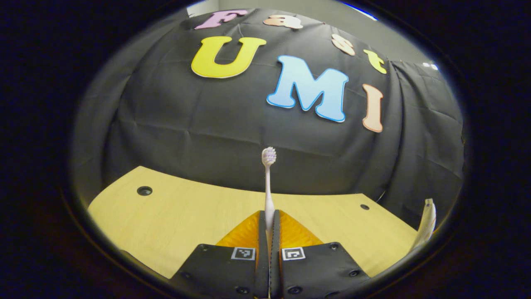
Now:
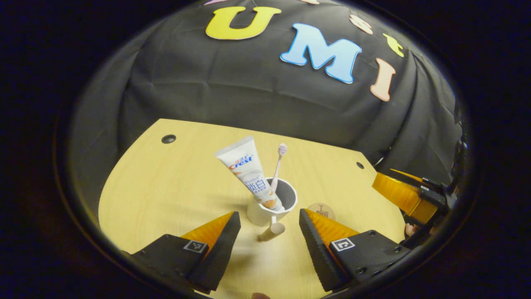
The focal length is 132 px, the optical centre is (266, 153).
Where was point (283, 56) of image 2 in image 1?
[269, 99]
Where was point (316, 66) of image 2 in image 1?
[305, 107]
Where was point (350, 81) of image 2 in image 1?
[342, 119]
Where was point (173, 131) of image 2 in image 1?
[151, 182]
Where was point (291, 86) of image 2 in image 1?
[280, 135]
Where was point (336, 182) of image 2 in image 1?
[344, 237]
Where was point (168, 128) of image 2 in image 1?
[146, 179]
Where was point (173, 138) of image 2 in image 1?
[150, 190]
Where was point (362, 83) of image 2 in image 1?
[354, 119]
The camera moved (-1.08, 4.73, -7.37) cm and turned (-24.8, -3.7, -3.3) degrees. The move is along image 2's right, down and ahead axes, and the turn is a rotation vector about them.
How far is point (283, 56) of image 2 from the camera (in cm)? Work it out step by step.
In image 1: (269, 99)
Lens distortion: too large to triangulate
Estimated depth ≈ 41.2 cm
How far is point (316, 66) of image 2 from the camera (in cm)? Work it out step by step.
In image 1: (305, 107)
Lens distortion: too large to triangulate
Estimated depth ≈ 44.6 cm
